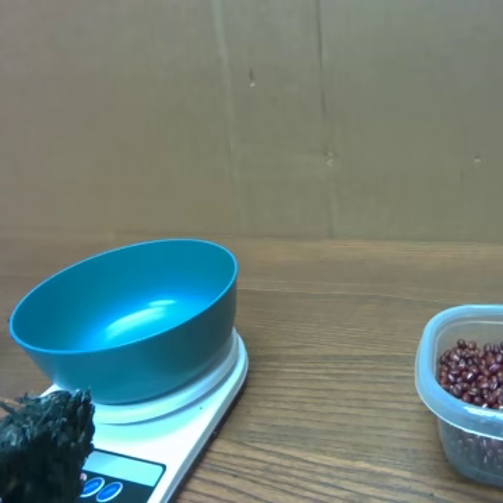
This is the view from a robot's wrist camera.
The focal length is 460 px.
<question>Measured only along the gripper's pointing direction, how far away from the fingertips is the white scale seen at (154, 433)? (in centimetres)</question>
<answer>~16.2 cm</answer>
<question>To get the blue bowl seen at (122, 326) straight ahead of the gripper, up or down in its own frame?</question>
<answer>Down</answer>
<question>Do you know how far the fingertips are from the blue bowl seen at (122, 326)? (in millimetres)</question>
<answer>~362 mm</answer>
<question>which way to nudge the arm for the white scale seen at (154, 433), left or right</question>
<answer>Left</answer>
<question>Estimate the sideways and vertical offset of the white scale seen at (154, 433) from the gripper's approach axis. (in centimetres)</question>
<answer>Left by 11.4 cm, down by 17.8 cm</answer>
